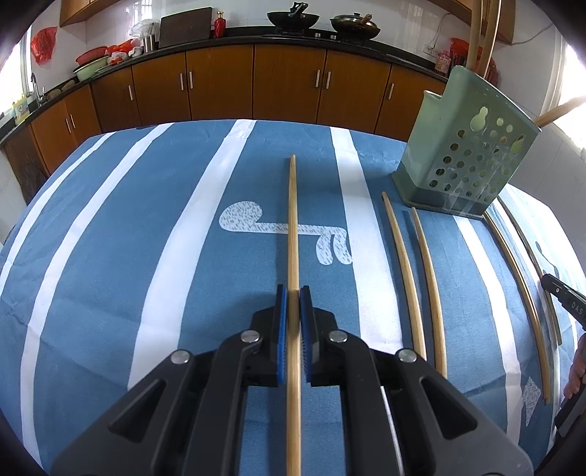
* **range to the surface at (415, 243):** 16.5 cm
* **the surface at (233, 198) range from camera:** 17.6 cm
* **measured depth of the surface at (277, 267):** 14.0 cm
